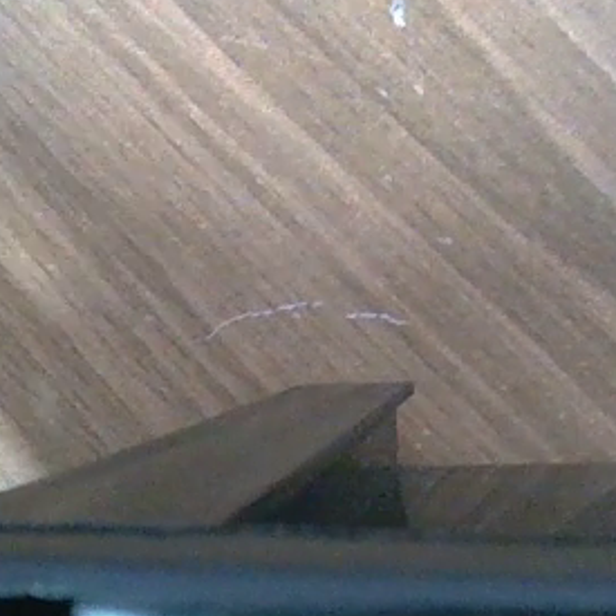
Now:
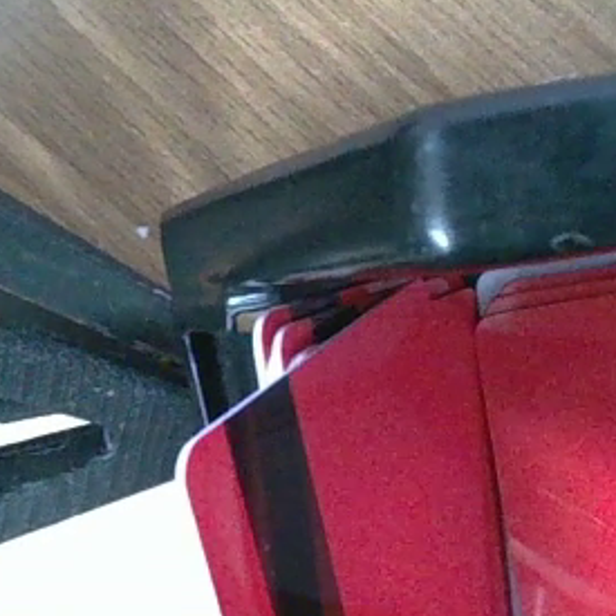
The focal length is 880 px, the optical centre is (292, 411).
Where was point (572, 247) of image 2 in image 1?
moved
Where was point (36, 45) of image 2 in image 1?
out of view
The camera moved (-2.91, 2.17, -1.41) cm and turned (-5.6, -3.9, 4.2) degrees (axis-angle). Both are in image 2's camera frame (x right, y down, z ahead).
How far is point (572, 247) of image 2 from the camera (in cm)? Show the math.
Same point in image 1: it moved, so can't triangulate
Depth ~ 5.2 cm
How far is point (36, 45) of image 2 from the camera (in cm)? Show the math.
Same point in image 1: out of view, so can't triangulate
Depth ~ 13.9 cm
